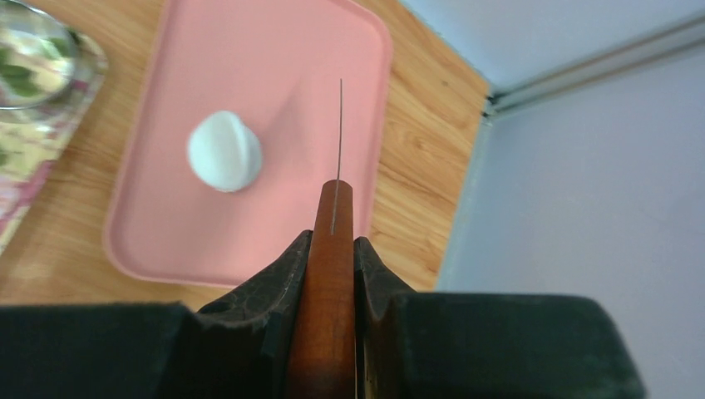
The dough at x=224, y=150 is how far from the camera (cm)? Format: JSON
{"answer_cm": 30.3}

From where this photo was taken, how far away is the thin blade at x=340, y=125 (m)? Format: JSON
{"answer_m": 0.367}

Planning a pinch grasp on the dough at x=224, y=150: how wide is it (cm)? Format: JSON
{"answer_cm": 6.4}

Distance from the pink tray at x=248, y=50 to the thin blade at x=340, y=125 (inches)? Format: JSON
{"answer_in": 4.4}

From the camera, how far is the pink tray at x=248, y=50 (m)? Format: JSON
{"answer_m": 0.324}

